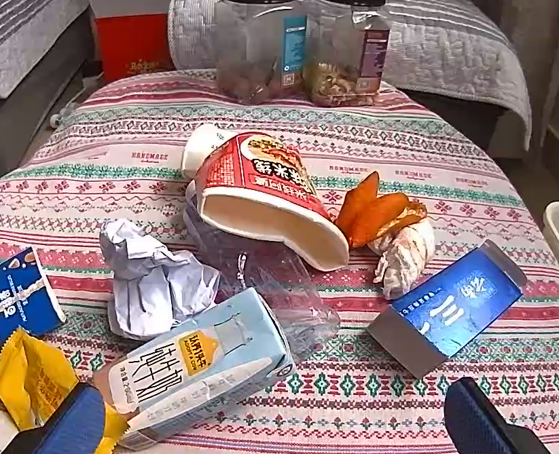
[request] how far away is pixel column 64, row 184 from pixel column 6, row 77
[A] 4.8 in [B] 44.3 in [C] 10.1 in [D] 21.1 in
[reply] D
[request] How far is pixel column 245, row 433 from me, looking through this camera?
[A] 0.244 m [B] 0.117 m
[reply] A
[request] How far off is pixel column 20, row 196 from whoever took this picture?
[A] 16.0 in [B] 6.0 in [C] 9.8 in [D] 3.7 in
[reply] A
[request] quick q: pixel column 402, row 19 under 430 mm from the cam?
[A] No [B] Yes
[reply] A
